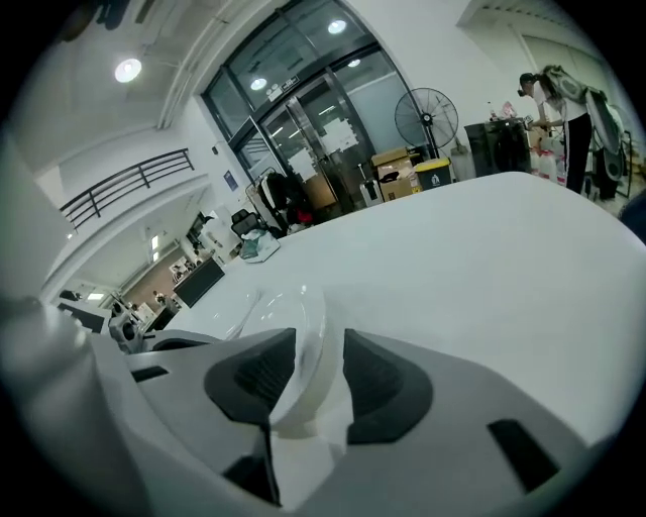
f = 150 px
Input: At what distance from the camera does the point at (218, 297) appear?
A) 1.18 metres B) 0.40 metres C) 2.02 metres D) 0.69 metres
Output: B
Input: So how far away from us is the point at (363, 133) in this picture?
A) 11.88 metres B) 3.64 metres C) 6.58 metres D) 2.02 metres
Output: D
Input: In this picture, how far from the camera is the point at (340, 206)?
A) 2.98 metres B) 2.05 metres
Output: A
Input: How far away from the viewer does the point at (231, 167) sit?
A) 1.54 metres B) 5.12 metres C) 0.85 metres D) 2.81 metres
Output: D
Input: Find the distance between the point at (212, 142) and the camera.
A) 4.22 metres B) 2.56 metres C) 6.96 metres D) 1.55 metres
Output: B
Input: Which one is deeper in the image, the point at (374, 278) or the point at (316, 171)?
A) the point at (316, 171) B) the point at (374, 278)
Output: A
